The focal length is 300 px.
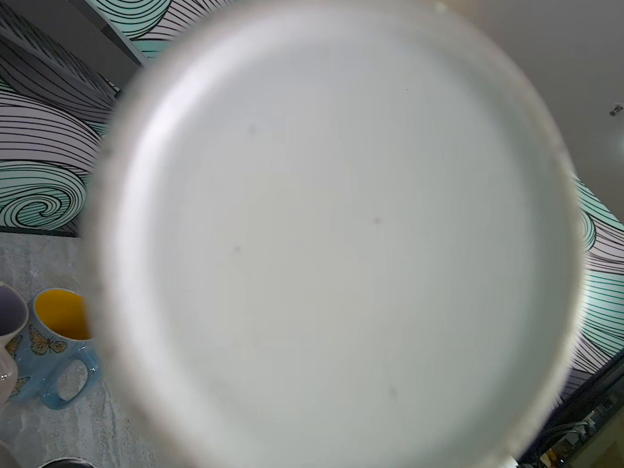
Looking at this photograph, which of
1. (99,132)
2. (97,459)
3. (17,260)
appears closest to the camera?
(97,459)

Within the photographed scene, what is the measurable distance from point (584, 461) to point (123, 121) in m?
0.80

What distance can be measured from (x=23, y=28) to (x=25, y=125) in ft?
0.98

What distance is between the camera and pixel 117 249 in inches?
2.48

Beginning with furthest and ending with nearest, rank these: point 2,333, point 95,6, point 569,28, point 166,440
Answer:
1. point 569,28
2. point 95,6
3. point 2,333
4. point 166,440

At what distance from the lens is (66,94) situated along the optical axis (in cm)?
52.9

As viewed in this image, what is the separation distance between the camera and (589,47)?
156.0 cm

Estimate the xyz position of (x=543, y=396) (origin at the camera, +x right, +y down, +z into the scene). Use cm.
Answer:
(5.8, 3.8, 7.1)

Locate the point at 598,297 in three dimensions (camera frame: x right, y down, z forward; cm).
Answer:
(64.3, 13.3, 64.7)

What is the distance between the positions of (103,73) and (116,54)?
0.03 metres

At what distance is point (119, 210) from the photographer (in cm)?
6.4

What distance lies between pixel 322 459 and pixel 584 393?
0.86 m

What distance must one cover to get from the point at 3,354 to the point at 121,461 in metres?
0.23

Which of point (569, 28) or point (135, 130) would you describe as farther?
point (569, 28)

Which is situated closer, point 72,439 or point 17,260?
point 72,439

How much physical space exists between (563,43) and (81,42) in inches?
83.62

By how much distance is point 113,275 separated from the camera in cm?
6.2

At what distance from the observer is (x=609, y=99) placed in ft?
5.23

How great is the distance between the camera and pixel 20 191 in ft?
1.94

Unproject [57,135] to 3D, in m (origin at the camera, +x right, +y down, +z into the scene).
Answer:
(-0.449, -0.162, 0.566)

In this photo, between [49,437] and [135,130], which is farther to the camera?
[49,437]

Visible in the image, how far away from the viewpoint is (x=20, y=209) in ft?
2.02

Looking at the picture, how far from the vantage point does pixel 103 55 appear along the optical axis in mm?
357
